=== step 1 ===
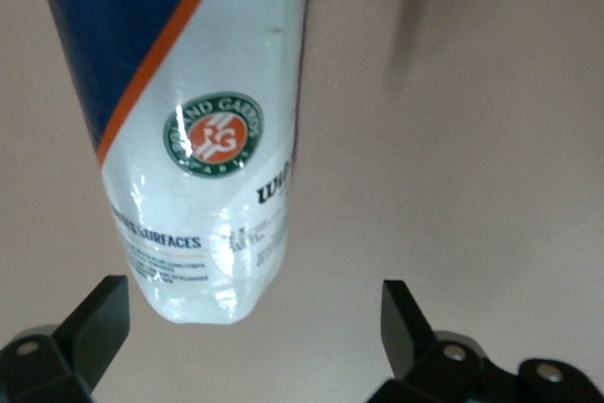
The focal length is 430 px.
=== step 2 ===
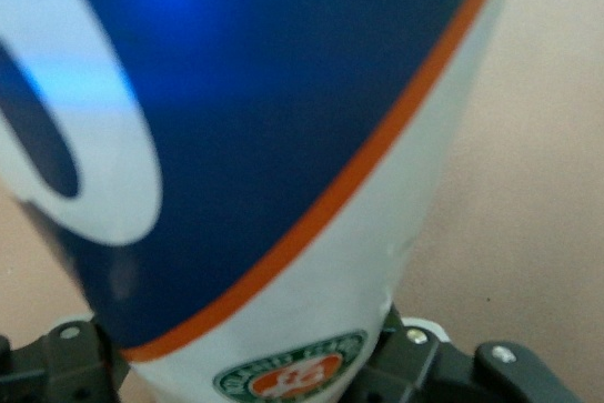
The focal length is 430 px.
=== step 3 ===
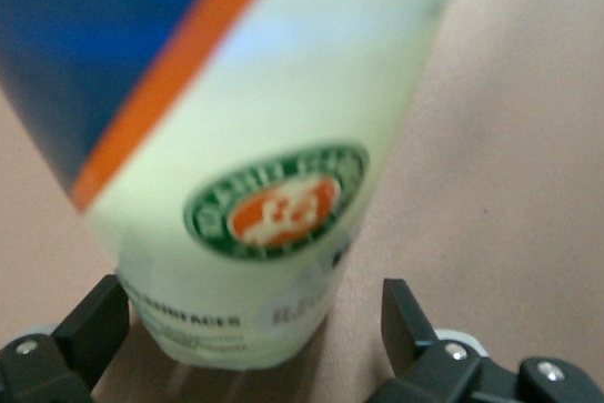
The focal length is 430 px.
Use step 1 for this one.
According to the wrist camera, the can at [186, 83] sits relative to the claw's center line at 8 centimeters up.
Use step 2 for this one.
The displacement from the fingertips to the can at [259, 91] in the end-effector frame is 1 centimeter to the right, 8 centimeters up and 9 centimeters back.
